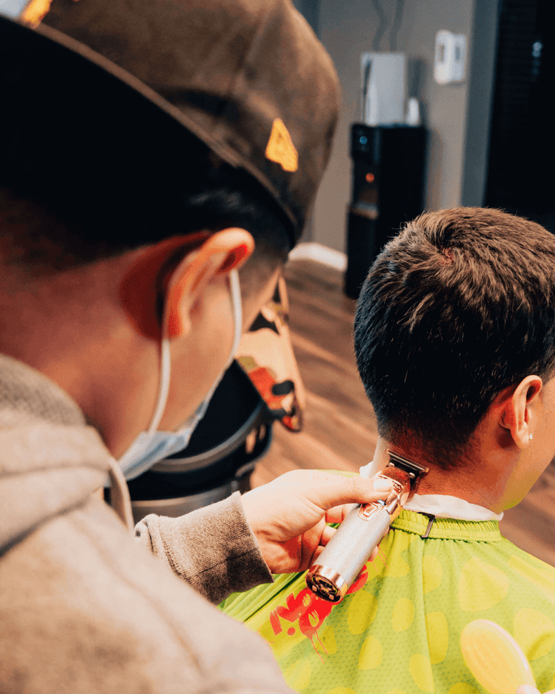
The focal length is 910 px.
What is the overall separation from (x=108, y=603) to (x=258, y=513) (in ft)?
2.32

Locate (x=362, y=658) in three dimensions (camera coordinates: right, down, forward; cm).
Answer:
(11, 41, 116)

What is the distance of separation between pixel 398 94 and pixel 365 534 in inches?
210

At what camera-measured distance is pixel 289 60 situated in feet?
2.11

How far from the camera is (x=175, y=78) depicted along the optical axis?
0.59 meters

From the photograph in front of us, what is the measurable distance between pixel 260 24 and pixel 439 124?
5.51m

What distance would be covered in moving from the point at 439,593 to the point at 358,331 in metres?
0.39

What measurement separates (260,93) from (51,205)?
16 centimetres

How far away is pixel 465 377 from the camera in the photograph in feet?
3.97

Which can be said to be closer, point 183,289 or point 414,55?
point 183,289

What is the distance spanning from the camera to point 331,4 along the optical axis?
7.03 m

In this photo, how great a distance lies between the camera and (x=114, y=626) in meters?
0.44

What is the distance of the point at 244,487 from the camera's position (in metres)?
2.44

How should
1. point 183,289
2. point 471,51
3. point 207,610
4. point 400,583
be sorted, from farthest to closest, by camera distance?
point 471,51, point 400,583, point 183,289, point 207,610

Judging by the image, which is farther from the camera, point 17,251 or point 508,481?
point 508,481

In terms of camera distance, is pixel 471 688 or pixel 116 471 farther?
pixel 471 688

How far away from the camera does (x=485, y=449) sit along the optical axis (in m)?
1.26

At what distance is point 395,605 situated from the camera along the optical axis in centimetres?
120

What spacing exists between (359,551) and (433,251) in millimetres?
430

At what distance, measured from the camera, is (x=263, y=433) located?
2108mm

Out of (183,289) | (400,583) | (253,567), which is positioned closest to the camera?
(183,289)

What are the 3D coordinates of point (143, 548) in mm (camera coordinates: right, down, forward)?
(-77, 116, 514)

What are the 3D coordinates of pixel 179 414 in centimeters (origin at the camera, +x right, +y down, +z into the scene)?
(-7, 5, 67)
